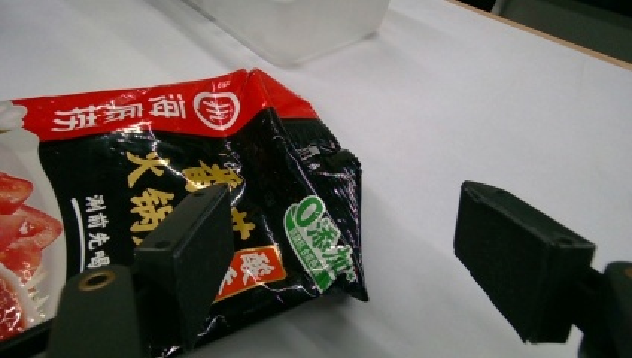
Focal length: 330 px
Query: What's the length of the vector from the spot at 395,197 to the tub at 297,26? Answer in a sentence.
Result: I get 13.9 cm.
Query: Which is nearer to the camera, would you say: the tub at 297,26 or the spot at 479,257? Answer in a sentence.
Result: The spot at 479,257 is the nearer one.
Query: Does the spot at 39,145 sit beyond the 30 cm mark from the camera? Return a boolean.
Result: False
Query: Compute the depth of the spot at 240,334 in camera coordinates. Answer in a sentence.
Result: That's 12.4 cm.
